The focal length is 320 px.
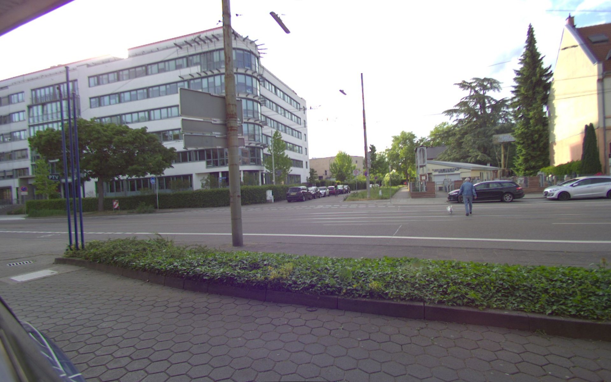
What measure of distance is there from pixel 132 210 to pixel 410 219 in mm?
27266

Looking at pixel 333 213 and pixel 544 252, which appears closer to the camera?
pixel 544 252

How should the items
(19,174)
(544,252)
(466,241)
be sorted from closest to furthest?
1. (544,252)
2. (466,241)
3. (19,174)

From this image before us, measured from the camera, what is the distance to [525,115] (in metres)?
38.9

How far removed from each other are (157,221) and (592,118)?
119ft

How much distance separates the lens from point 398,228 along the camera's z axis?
38.9ft

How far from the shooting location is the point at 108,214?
31.7 meters

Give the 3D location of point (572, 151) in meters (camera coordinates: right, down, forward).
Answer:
(27.22, -3.75, 31.84)

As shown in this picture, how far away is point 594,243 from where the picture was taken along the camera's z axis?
7.84 meters

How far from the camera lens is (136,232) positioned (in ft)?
51.3

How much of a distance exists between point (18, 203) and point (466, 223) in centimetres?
5789

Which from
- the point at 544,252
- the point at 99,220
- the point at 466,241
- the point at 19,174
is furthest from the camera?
the point at 19,174

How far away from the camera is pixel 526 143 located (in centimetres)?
3913

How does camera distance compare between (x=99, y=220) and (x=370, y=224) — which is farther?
(x=99, y=220)

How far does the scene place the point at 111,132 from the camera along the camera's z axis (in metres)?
30.7

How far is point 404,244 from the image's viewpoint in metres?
9.12

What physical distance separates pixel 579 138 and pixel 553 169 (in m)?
4.31

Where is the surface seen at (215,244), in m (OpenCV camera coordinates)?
(-2.73, 1.70, 10.15)

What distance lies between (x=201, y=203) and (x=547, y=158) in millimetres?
40614

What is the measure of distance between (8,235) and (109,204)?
2011 cm

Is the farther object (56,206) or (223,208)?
(56,206)

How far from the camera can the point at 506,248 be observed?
7314mm

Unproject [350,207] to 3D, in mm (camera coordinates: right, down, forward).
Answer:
(3800, 1306, 24201)
